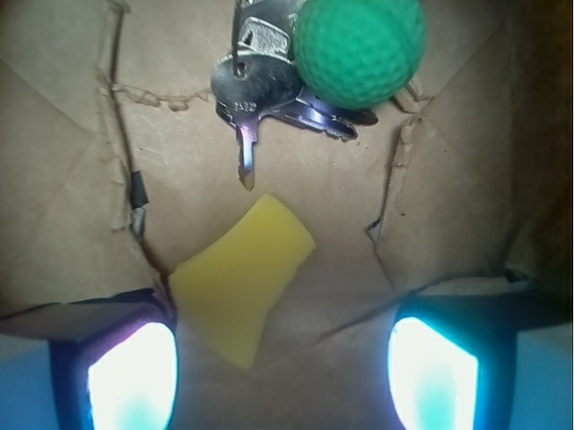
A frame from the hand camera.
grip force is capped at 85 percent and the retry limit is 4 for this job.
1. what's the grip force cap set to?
85 percent
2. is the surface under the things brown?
yep, it's brown
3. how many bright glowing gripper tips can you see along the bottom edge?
there are two of them.
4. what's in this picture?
a gripper's view of a worn brown paper or cardboard surface with some metal keys, a green dimpled ball and a flat yellow piece on it.
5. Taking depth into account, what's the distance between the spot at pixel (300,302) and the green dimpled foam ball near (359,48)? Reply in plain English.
98 millimetres or so.
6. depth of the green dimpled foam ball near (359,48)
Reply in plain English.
Maybe 80 millimetres.
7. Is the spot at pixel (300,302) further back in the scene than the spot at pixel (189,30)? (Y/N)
Y
